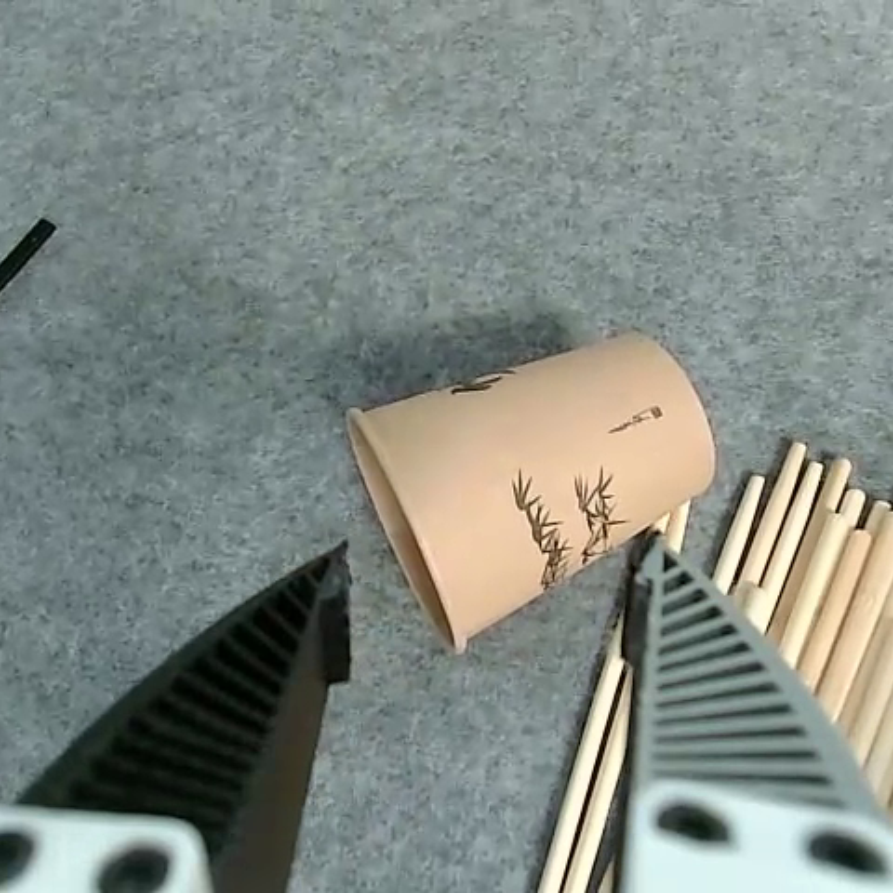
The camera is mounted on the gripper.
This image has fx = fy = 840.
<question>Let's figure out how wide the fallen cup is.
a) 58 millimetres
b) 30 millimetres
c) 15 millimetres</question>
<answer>a</answer>
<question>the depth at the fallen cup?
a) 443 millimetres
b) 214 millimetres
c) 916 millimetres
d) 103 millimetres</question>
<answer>b</answer>
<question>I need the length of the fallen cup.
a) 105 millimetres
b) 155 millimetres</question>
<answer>a</answer>
